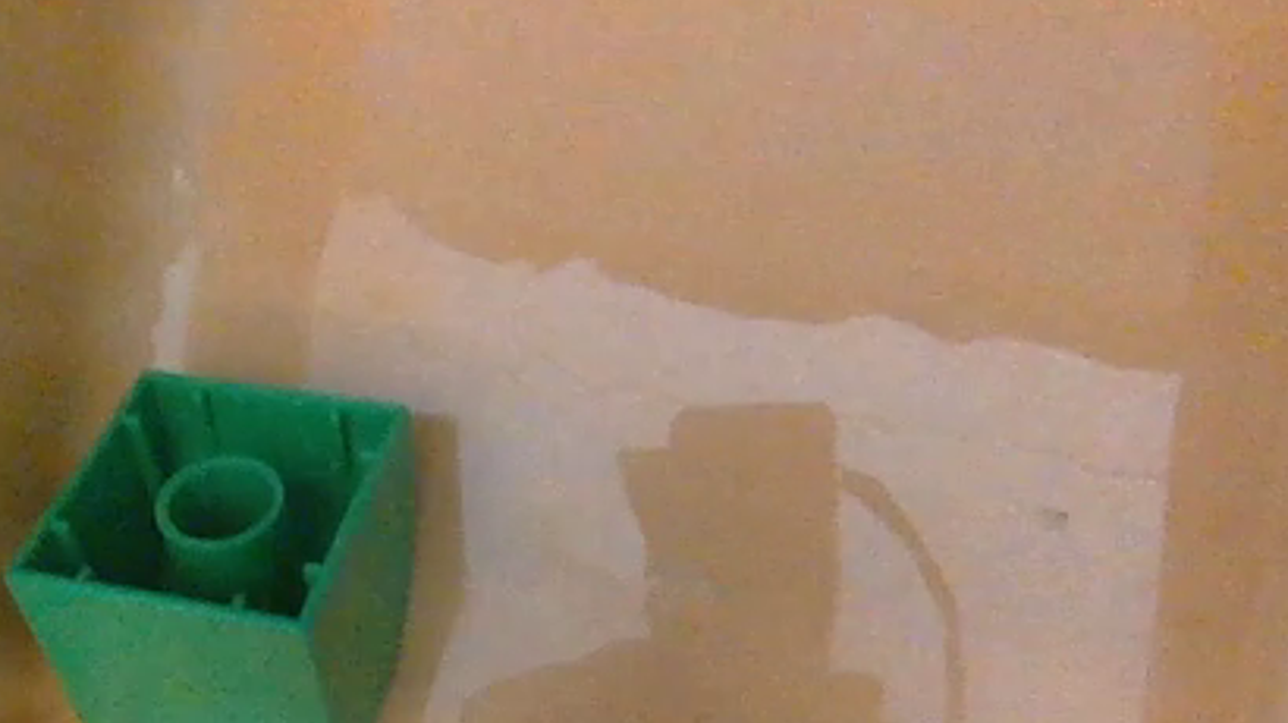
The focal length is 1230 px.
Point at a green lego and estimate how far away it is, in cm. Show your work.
Location: (215, 579)
Opposite edges: (40, 527), (405, 605)
Apparent size = √((405 - 40)² + (605 - 527)²) = 373 px
Actual size ≈ 3.9 cm
Depth = focal length · actual size / apparent size = 1230 · 3.9 / 373 = 12.9 cm
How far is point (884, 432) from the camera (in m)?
0.130
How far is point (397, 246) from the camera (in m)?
0.139
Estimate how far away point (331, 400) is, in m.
0.131
